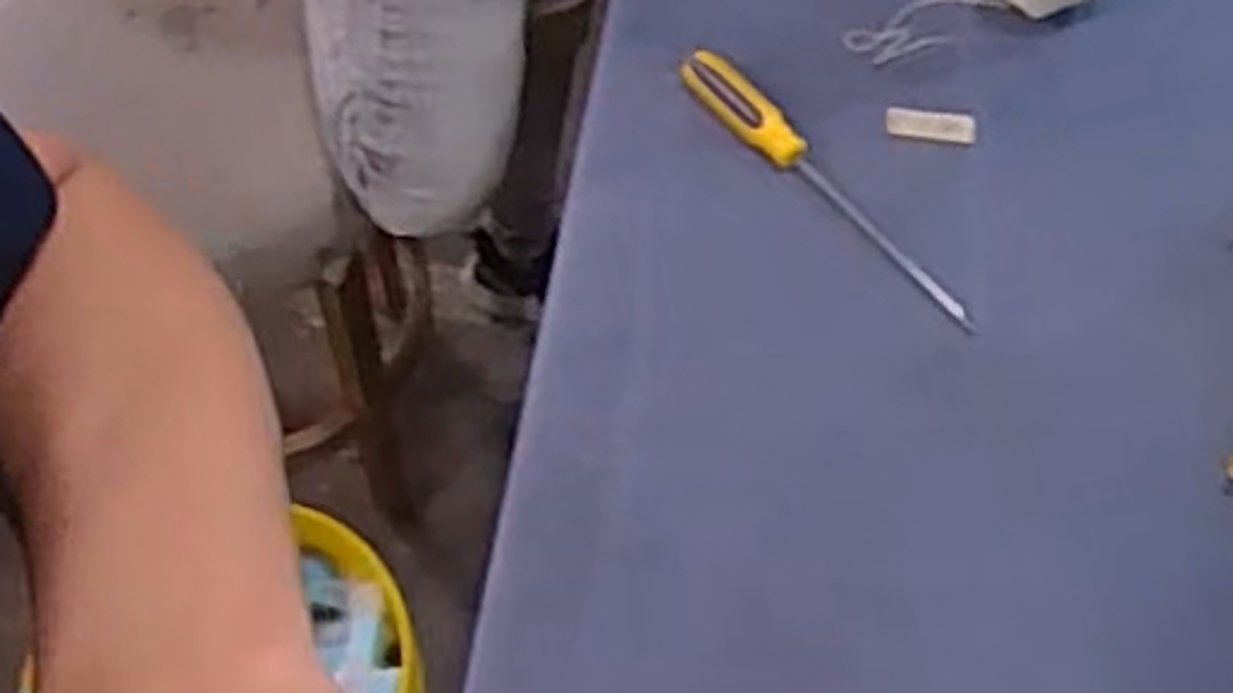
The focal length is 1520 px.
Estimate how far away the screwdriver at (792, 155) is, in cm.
104.4
